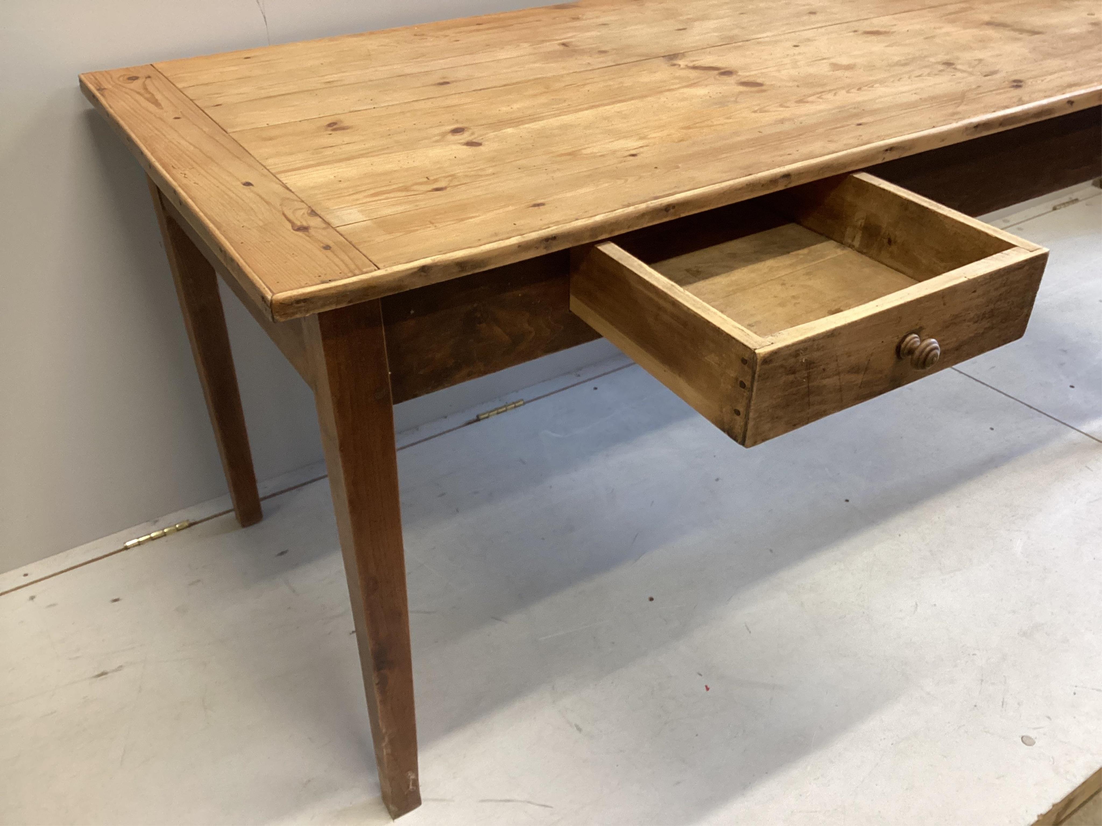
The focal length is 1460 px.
> How wide does the hand have to open to take the front table leg located at (371,530)? Answer in cm.
approximately 8 cm
> Camera distance of the front table leg located at (371,530)? Answer in cm.
approximately 211 cm
> What is the depth value of the brass hinge on floor located at (158,534)? Answer in cm.
approximately 302 cm
> I need the length of the front table leg located at (371,530). Answer in cm.
approximately 72 cm
